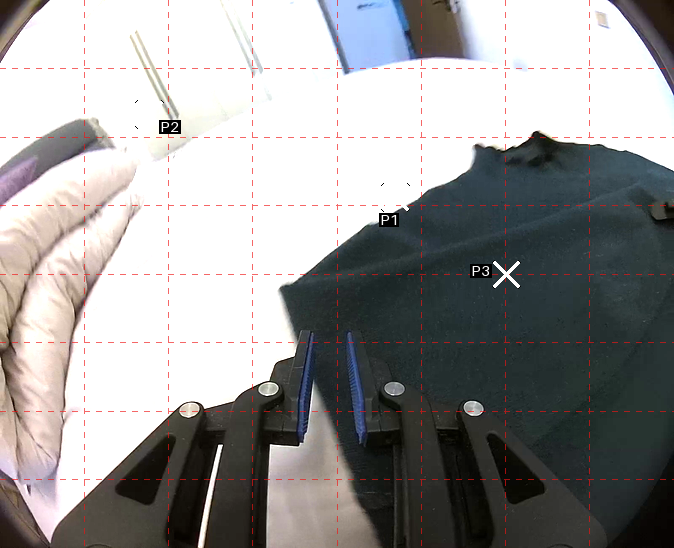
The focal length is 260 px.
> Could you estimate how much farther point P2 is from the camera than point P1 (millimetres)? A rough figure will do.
1266
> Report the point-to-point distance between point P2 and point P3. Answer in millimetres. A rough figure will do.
2559
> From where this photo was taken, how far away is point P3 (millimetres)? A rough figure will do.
125
